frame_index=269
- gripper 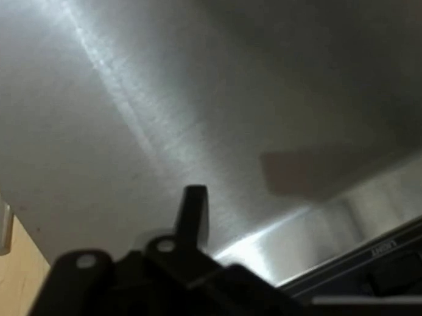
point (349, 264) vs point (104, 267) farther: Point (349, 264).
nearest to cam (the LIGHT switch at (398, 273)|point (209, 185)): The LIGHT switch at (398, 273).
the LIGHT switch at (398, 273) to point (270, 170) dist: 65 millimetres.
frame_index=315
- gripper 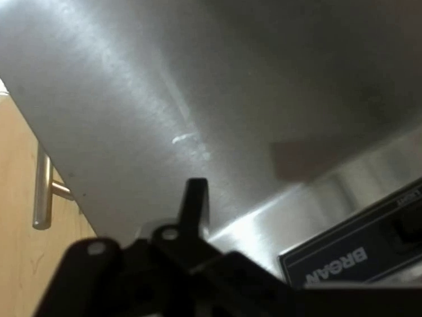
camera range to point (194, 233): 120 millimetres.
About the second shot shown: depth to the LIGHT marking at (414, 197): 171 millimetres.
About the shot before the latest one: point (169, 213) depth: 205 millimetres.
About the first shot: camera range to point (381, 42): 157 millimetres.
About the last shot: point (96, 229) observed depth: 226 millimetres.
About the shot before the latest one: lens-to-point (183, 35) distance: 159 millimetres.
